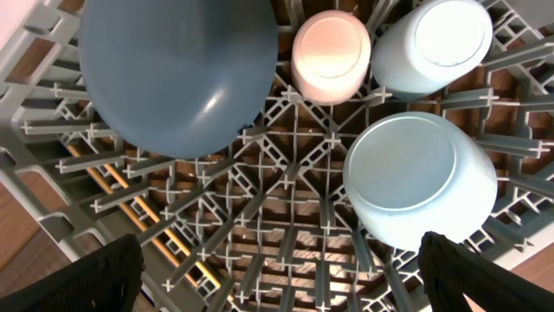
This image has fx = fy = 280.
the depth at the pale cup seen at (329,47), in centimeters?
20.7

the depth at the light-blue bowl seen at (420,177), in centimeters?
20.3

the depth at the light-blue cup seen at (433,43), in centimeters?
19.3

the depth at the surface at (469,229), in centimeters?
19.6

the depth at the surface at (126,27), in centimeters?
22.9

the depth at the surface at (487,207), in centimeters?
19.9

